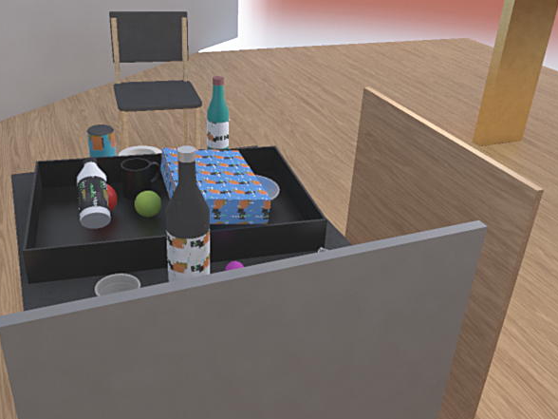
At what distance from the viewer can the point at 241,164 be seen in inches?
55.01

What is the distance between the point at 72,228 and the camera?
4.280 feet

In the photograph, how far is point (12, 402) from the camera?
6.295 feet

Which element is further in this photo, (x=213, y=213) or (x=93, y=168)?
(x=93, y=168)

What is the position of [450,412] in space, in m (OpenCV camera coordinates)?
(0.486, 0.576, 1.682)

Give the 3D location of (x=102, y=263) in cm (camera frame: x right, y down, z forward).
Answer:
(-34.4, 10.5, 115.3)

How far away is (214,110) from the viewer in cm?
158.5

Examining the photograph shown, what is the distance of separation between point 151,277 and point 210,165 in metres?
0.32

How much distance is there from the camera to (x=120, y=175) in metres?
1.50

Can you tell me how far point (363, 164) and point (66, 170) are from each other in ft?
3.01

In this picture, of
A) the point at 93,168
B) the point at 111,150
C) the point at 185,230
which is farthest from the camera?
the point at 111,150

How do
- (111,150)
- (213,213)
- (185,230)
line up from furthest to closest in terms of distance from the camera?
(111,150) > (213,213) > (185,230)

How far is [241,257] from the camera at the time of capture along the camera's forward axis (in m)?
1.24

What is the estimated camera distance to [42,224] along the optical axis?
131.1cm

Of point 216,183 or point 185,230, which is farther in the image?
point 216,183

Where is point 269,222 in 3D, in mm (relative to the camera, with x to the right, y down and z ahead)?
(-23, 31, 1372)

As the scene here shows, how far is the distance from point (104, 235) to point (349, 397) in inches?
24.97

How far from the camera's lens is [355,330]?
913 mm

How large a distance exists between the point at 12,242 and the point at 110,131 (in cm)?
150.1

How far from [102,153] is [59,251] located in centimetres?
44.5

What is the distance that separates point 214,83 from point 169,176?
1.205ft

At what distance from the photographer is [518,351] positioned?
7.424ft
